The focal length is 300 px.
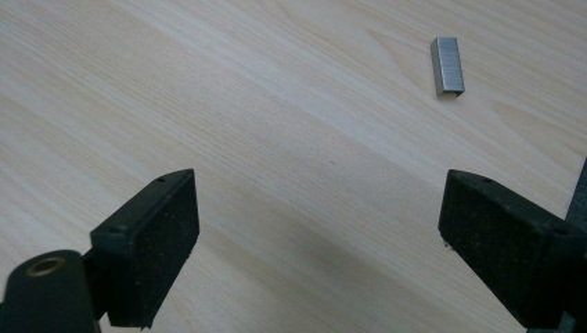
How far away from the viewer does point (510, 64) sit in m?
0.186

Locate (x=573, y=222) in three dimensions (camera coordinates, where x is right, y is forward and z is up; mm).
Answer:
(152, 162, -31)

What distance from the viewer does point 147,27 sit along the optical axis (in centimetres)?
18.4

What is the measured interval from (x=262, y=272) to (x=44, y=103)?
0.508 ft

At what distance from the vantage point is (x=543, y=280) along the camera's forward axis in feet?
0.210

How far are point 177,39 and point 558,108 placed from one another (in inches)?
9.18

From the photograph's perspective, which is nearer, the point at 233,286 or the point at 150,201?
the point at 150,201

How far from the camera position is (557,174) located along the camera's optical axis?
0.169m

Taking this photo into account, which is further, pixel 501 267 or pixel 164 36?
pixel 164 36

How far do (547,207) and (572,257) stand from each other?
13.0cm

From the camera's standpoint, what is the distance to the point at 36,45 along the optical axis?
0.179m

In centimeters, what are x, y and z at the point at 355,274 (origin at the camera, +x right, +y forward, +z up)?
(3.1, 15.1, -5.4)

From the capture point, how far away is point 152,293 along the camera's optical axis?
69 millimetres

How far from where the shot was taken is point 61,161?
161 millimetres

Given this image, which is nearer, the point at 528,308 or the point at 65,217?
the point at 528,308

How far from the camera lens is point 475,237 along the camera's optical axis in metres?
0.082

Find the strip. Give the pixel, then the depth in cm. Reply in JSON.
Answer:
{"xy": [446, 65], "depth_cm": 17.5}

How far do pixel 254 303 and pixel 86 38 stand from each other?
0.599 ft
